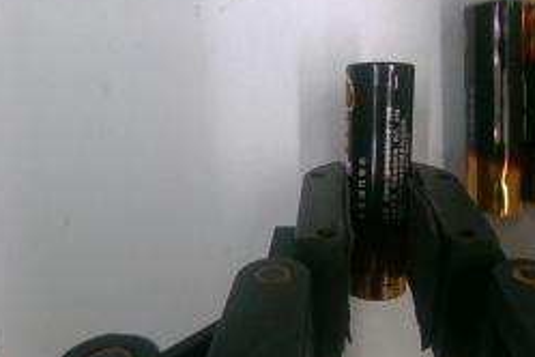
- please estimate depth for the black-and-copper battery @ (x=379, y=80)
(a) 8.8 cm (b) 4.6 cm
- (a) 8.8 cm
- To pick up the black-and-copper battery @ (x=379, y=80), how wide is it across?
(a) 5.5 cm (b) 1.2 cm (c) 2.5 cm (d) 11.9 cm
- (b) 1.2 cm
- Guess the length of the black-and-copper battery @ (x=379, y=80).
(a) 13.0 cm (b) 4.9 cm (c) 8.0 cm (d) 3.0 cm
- (b) 4.9 cm
